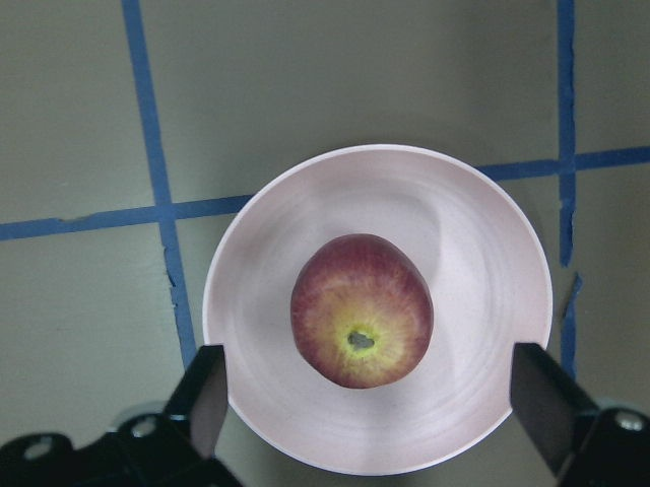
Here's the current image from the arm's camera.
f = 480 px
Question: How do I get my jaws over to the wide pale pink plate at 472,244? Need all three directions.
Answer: 7 cm to the right / 1 cm up / 12 cm forward.

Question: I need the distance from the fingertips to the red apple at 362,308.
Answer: 6 cm.

